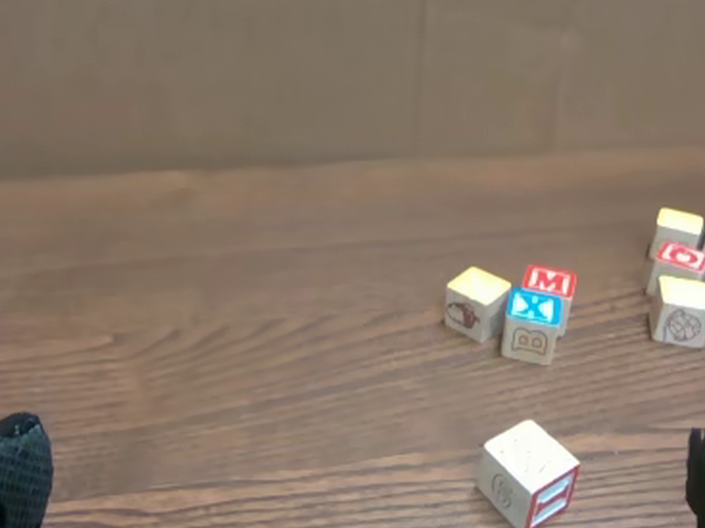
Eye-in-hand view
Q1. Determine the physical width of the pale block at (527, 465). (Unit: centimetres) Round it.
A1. Roughly 5 centimetres

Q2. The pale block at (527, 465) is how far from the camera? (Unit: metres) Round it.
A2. Roughly 0.27 metres

